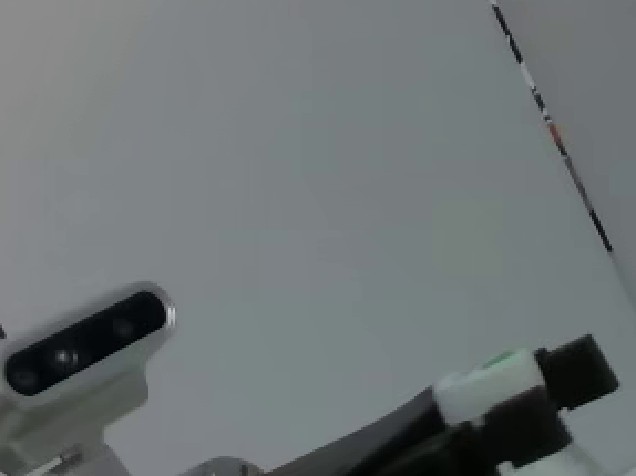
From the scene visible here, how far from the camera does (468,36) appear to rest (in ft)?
3.127

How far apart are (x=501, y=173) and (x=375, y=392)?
0.182 meters

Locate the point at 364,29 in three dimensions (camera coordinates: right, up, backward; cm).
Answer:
(3.2, 14.5, -93.6)

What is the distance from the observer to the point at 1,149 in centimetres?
87.4

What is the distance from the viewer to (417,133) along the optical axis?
37.17 inches

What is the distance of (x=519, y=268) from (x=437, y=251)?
0.064 m

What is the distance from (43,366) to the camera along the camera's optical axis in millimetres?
494

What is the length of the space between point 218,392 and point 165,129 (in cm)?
17.8

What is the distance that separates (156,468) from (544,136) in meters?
0.359

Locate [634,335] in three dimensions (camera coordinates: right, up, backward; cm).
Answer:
(23.5, -7.2, -97.8)

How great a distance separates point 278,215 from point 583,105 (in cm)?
22.3

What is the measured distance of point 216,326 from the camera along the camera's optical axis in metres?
0.905

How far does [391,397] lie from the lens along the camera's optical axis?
934 mm

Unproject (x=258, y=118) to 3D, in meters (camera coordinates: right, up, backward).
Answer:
(-0.040, 0.081, -0.917)

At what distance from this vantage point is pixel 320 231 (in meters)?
0.926

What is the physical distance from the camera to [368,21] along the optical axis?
937 mm

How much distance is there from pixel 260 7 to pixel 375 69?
0.089m

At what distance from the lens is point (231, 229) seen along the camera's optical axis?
0.910m
